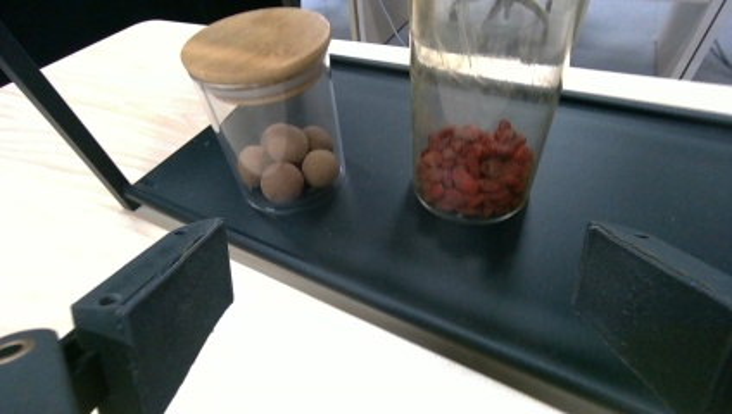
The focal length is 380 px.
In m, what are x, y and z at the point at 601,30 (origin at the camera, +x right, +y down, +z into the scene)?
(1.085, -0.813, 1.710)

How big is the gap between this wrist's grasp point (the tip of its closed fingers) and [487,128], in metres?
0.074

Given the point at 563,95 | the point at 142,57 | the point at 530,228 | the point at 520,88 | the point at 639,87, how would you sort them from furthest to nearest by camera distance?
the point at 142,57, the point at 639,87, the point at 563,95, the point at 530,228, the point at 520,88

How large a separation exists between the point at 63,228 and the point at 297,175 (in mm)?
162

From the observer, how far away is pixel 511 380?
150mm

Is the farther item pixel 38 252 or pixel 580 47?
pixel 580 47

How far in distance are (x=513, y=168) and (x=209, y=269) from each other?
0.143 m

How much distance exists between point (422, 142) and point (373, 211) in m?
0.050

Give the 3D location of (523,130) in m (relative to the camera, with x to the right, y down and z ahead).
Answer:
(0.067, -0.032, 0.158)

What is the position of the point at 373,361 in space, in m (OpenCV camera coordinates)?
(0.003, 0.066, 0.160)

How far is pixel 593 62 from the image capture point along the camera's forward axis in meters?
1.526

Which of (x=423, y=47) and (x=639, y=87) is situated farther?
(x=639, y=87)

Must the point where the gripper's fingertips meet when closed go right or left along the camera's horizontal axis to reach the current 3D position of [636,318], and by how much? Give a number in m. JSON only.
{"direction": "right", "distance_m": 0.045}

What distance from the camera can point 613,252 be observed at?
7.6 cm

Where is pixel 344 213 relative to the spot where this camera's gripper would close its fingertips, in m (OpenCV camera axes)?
(-0.021, -0.003, 0.100)

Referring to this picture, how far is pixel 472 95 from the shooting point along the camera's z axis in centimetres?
14.8

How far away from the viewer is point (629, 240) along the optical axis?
7.3cm

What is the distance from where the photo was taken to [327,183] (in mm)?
209

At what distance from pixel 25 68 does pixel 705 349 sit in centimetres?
25.2

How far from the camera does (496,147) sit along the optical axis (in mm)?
164

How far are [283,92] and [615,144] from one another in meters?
0.200

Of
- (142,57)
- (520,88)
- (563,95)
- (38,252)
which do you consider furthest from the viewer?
(142,57)

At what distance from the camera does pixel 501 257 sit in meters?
0.183

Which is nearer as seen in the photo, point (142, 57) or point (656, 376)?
point (656, 376)

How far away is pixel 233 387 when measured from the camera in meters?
0.157

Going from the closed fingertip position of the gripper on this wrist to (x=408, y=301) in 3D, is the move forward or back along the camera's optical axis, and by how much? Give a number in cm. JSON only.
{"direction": "forward", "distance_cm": 5.4}

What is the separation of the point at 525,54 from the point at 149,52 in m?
0.424
